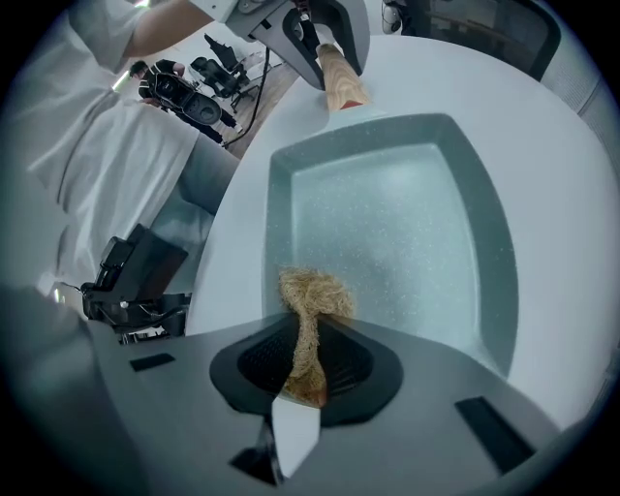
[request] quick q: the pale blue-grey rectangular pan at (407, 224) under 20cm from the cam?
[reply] Yep.
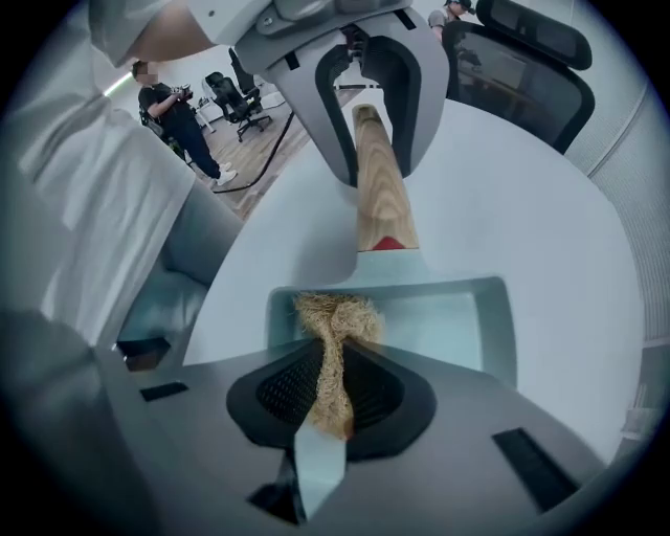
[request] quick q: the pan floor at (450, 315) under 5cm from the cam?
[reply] Nope.
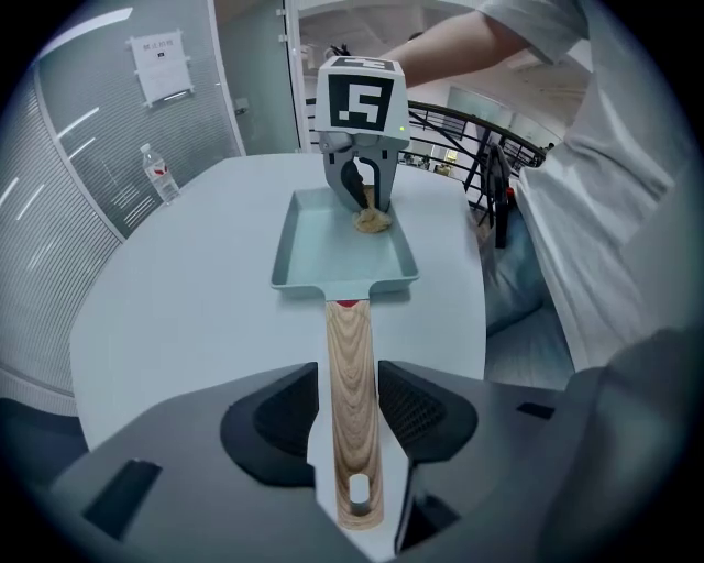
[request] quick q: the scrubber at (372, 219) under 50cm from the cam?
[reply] Yep.
